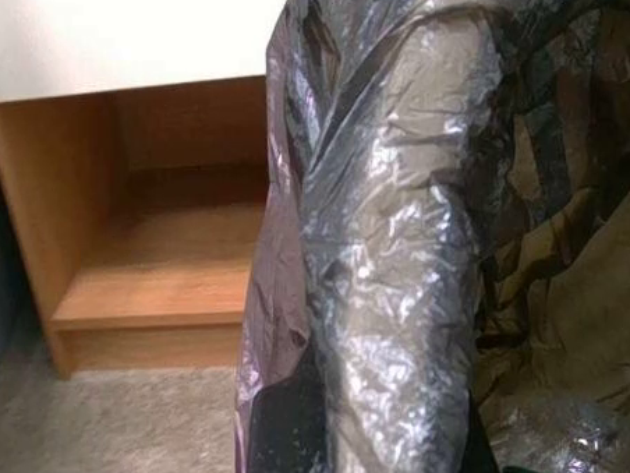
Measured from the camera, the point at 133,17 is 62 centimeters away.
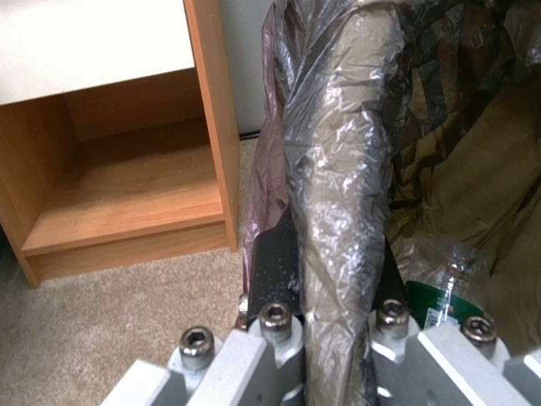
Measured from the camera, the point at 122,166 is 84 centimeters away.
